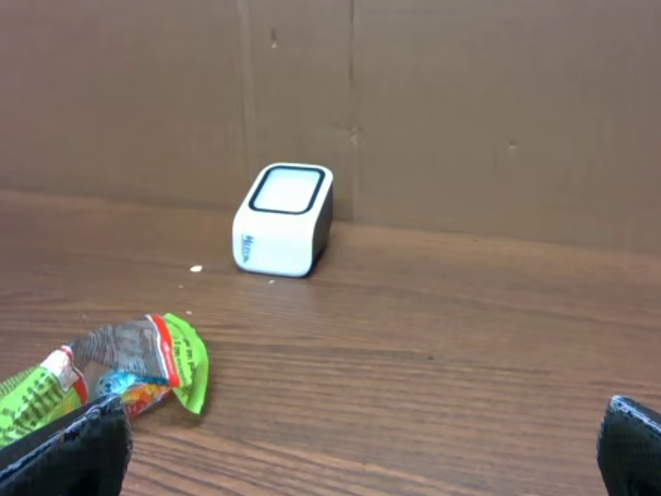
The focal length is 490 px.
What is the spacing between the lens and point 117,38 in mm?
656

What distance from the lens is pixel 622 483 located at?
84 mm

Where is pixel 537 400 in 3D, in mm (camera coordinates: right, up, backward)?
(154, -114, -352)

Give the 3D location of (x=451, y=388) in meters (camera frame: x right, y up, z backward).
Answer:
(0.093, -0.108, -0.367)

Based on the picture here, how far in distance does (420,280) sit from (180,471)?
0.300 m

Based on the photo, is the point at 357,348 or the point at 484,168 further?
the point at 484,168

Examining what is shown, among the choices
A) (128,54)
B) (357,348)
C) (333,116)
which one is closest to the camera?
(357,348)

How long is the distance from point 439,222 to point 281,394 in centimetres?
35.1

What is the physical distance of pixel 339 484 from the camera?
0.967 feet

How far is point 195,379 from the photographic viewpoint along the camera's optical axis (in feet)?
1.137

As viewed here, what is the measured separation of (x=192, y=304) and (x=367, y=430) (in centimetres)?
22.9

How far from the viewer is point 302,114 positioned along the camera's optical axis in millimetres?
626

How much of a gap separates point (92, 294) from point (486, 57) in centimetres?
49.2

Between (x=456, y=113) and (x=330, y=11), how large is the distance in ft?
0.621

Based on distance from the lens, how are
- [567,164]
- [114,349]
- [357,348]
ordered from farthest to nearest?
1. [567,164]
2. [357,348]
3. [114,349]

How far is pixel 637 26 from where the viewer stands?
0.482 metres

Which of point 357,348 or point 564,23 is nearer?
point 357,348

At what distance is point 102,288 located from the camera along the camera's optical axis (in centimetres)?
51.6

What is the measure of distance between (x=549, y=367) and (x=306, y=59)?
0.442 m

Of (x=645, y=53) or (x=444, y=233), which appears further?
(x=444, y=233)

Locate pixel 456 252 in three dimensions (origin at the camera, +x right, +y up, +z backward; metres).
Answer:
(0.153, -0.005, -0.579)

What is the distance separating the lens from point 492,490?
28.7 cm

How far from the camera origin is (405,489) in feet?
0.954
